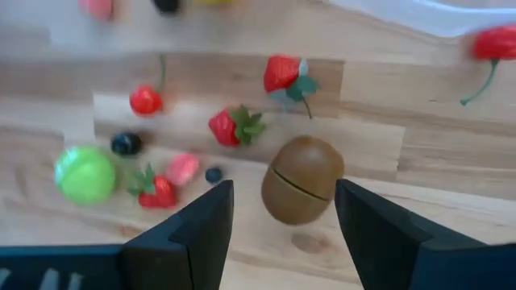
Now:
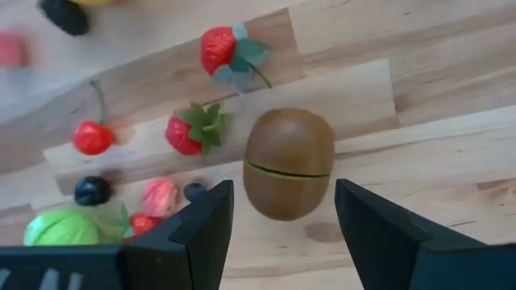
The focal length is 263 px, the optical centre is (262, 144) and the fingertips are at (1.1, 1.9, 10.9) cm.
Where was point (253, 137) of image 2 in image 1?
[284, 151]
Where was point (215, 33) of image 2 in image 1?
[285, 63]
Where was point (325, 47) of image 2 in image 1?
[362, 101]
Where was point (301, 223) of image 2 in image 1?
[292, 230]
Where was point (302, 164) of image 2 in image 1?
[314, 185]
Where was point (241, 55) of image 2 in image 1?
[299, 88]
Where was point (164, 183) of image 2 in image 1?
[192, 160]
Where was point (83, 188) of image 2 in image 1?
[122, 140]
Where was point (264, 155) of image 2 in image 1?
[287, 168]
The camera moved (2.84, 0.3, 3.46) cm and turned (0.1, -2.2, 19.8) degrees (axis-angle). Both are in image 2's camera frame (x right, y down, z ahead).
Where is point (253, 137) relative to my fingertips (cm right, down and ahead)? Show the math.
Match in image 1: (284, 151)
Lens distortion: small
With the camera's turn undone = (284, 151) rotated by (-0.1, 2.2, -19.8) degrees = (295, 142)
Parallax in x = 295 - 253 = 42 px
Pixels from centre = 295 - 262 = 33 px
Depth = (focal length · move right - pixels from centre · move ahead) / parallax = (263 · 2.84 - 33 · 3.46) / 42 = (746.92 - 114.18) / 42 = 632.74 / 42 = 15.1 cm
Right of the camera = (x - centre x) · depth / focal length = (253 - 262) · 15.1 / 263 = -0.5 cm
Down from the camera = (y - centre y) · depth / focal length = (137 - 144) · 15.1 / 263 = -0.4 cm
Offset = (right, down, depth) - fingertips = (-0.5, -0.4, 15.1) - (1.1, 1.9, 10.9) = (-1.6, -2.3, 4.2) cm
If I closed now, would that point be between the fingertips? no
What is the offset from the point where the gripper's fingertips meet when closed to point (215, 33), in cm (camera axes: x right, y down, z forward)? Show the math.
Match in image 1: (285, 63)
Lens distortion: small
With the camera's turn undone = (285, 63) rotated by (-0.1, 2.2, -19.8) degrees = (266, 59)
Parallax in x = 266 - 215 = 51 px
Pixels from centre = 266 - 262 = 4 px
Depth = (focal length · move right - pixels from centre · move ahead) / parallax = (263 · 2.84 - 4 · 3.46) / 51 = (746.92 - 13.84) / 51 = 733.08 / 51 = 14.4 cm
Right of the camera = (x - centre x) · depth / focal length = (215 - 262) · 14.4 / 263 = -2.6 cm
Down from the camera = (y - centre y) · depth / focal length = (33 - 144) · 14.4 / 263 = -6.1 cm
Offset = (right, down, depth) - fingertips = (-2.6, -6.1, 14.4) - (1.1, 1.9, 10.9) = (-3.7, -8.0, 3.5) cm
If I closed now, would that point be between the fingertips? no
